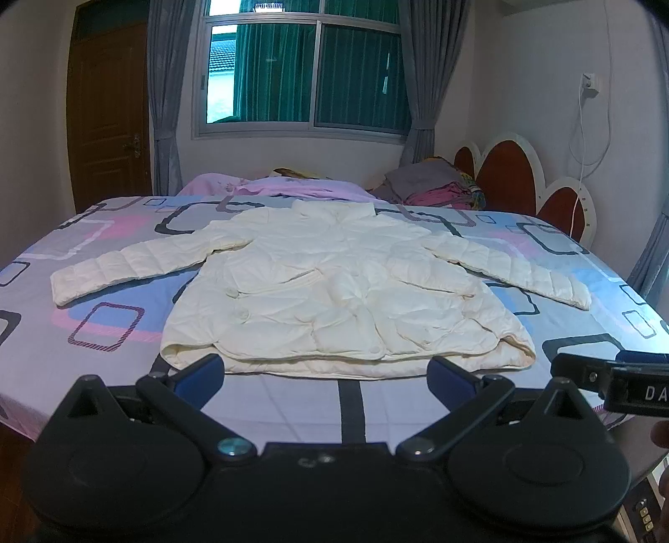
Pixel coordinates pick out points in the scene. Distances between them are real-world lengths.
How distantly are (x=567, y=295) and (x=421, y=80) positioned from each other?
6.319ft

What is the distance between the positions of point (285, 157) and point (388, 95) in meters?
0.889

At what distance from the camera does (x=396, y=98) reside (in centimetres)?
197.2

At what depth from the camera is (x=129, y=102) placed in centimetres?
159.4

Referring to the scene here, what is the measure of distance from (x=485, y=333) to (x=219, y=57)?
91.11 inches

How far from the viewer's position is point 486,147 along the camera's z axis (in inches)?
67.00

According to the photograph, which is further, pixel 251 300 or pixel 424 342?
pixel 251 300

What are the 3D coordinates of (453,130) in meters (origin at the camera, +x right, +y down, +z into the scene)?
(0.945, -1.159, 2.032)

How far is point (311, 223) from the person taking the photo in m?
0.723

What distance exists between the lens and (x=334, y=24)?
1629 millimetres

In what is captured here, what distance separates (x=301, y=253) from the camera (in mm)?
579

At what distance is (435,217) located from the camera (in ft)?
3.007

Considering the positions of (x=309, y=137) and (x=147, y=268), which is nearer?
(x=147, y=268)

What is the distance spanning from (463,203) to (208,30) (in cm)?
207.5

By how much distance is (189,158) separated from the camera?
1.942m

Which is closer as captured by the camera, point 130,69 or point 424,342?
point 424,342

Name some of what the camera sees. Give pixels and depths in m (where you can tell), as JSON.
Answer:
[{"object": "bed", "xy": [105, 334], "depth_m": 0.360}, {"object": "cream quilted jacket", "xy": [335, 288], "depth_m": 0.464}, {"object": "brown door", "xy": [109, 113], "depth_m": 1.600}, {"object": "scalloped headboard", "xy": [519, 176], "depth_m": 1.430}, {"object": "pink blanket", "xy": [268, 188]}]

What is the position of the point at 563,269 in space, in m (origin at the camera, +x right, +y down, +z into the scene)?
(0.648, -0.039, 0.680)
